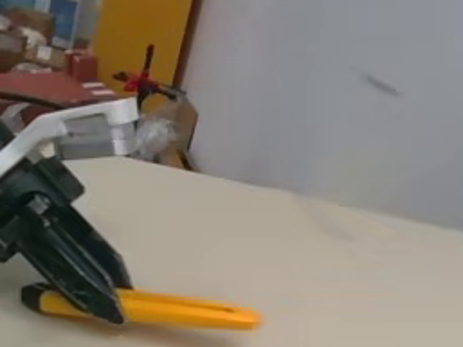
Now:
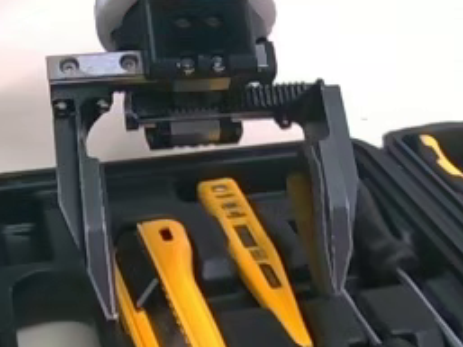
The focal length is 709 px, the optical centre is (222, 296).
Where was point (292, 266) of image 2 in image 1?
out of view
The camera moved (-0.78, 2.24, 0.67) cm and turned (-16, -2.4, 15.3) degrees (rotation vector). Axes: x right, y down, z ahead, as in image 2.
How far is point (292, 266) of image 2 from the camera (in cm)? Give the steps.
Same point in image 1: out of view, so can't triangulate
Estimated depth ≈ 27.0 cm
